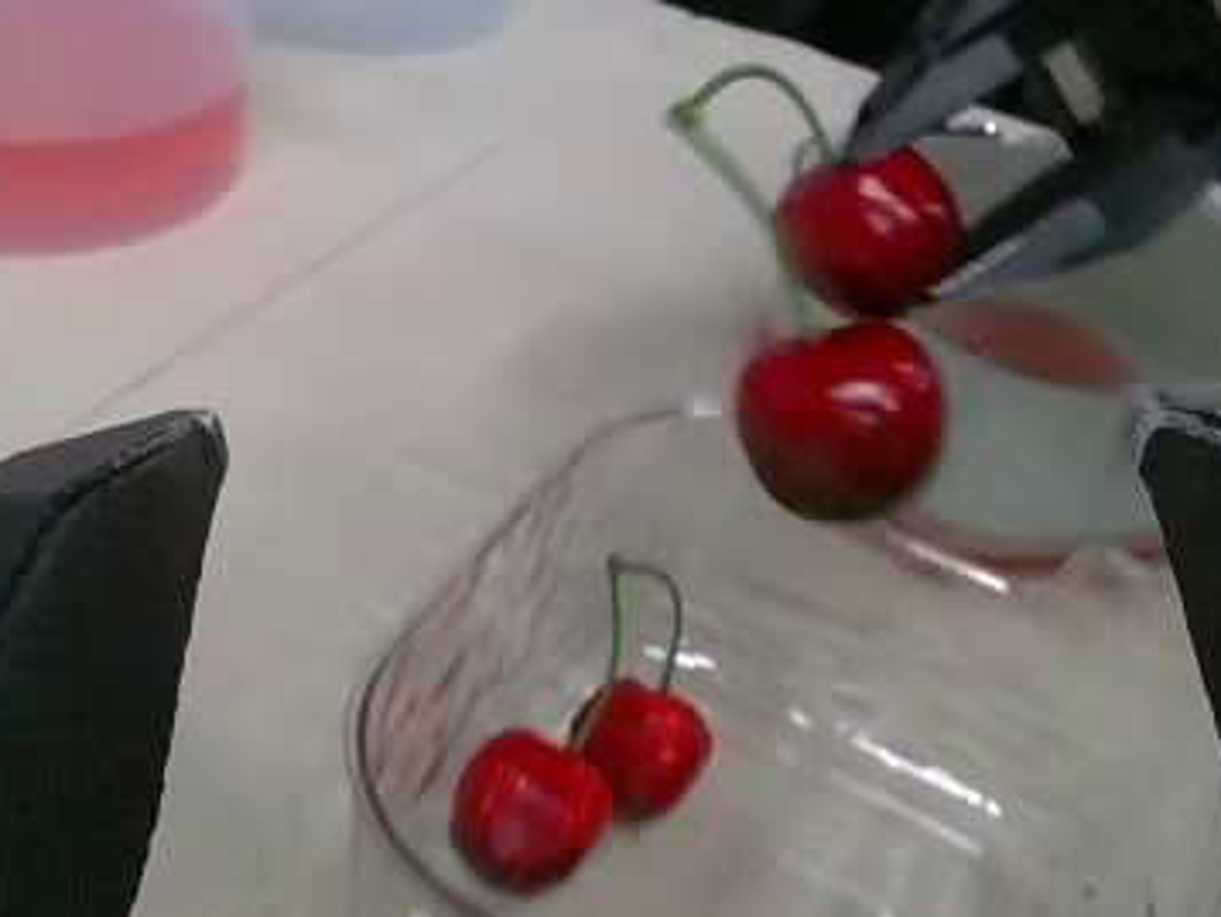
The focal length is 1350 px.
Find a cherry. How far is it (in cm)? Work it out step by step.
Position in the image: (531, 809)
Opposite edges: (483, 878), (568, 750)
Apparent span = √((568 - 483)² + (878 - 750)²) = 154 px
True span ≈ 3.1 cm
Depth = focal length × true span / apparent span = 1350 × 3.1 / 154 = 27.2 cm
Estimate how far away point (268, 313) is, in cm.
45.0
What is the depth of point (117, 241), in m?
0.469
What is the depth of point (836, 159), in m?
0.208
